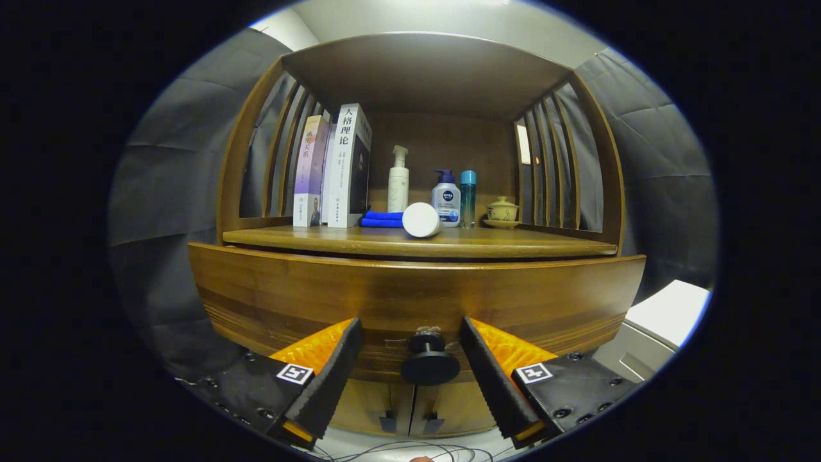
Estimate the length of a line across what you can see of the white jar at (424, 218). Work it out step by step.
Physical size ~ 3.7 cm
Endpoints: (404, 228), (436, 213)
Size in pixels = sqrt((436 - 404)**2 + (228 - 213)**2) = 35 px
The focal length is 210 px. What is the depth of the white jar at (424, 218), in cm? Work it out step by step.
Distance = focal length * physical size / size in pixels = 210 * 3.7 / 35 = 22.2 cm
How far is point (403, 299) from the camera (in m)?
0.146
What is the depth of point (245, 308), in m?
0.150
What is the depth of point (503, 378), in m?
0.067
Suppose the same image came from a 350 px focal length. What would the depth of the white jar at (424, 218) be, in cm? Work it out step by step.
Distance = focal length * physical size / size in pixels = 350 * 3.7 / 35 = 37.0 cm
